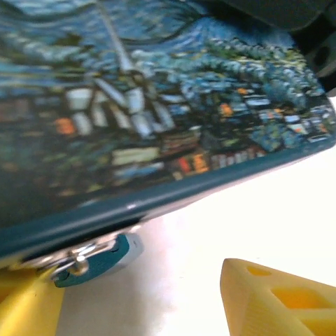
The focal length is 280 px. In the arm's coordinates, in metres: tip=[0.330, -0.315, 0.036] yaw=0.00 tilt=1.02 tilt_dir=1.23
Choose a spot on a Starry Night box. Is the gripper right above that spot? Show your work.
Starry Night box: pixel (132, 105)
Spot straight below the gripper: (118, 276)
Offset right in the picture ≈ -0.030 m (as if seen from straight overhead; perspective puts the point's pixel right of the landing spot)
Offset up in the picture ≈ 0.022 m
Picture right, in the arm's axes = (cos(yaw), sin(yaw)) = (cos(0.00), sin(0.00)) = (1.000, 0.000)
Picture up, in the arm's axes = (-sin(yaw), cos(yaw)) = (0.000, 1.000)
Move = offset right × picture right + offset up × picture up = -0.030 × (1.000, 0.000) + 0.022 × (0.000, 1.000) = (-0.030, 0.022) m
Target = tip + move = (0.330, -0.315) + (-0.030, 0.022) = (0.300, -0.293) m
Length of the move = √((-0.030)² + 0.022²) = 0.037 m
Lined up (within 0.02 m)? 0.037 ≥ 0.02, so no
